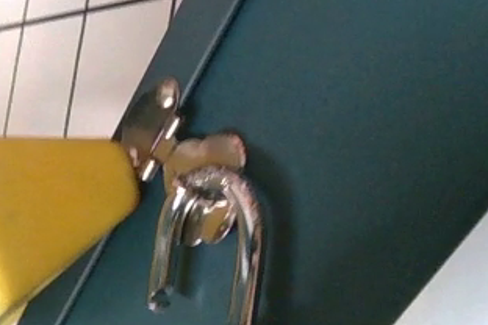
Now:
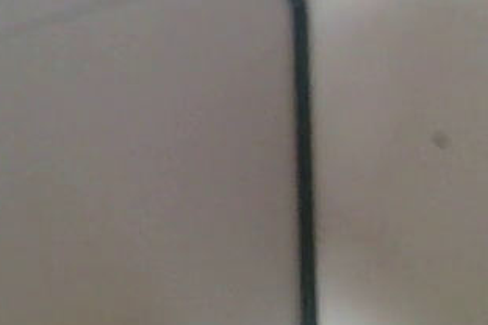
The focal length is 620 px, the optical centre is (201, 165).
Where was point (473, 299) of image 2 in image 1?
out of view
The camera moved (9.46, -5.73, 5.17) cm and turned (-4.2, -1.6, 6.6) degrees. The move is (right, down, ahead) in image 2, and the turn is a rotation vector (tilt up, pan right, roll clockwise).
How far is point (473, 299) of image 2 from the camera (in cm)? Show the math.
Same point in image 1: out of view, so can't triangulate
Depth by eye ~ 10.2 cm
